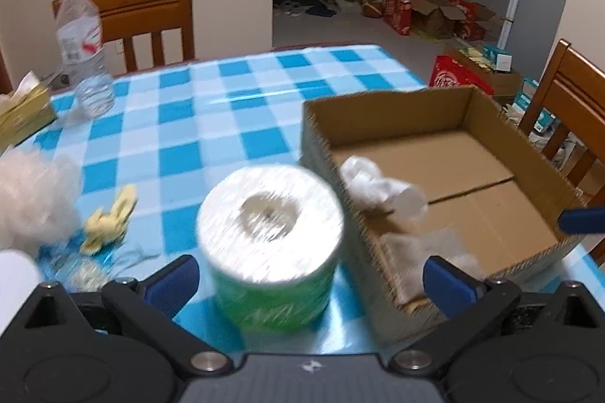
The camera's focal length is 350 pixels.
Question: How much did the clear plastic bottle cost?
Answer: Can't tell from the photo.

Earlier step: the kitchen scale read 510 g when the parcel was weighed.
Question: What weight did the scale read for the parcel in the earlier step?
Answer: 510 g

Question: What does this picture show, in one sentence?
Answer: A robot gripper is over a table with a blue and white checked tablecloth, holding a plastic-wrapped roll, an open cardboard box with crumpled white items inside, a clear bottle and some other clutter.

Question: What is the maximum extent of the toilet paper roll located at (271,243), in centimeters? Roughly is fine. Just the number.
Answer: 13

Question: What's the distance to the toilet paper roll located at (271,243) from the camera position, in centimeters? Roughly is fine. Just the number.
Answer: 21

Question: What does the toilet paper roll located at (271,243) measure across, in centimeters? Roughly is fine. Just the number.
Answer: 9

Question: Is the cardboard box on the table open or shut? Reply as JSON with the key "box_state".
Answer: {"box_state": "open"}

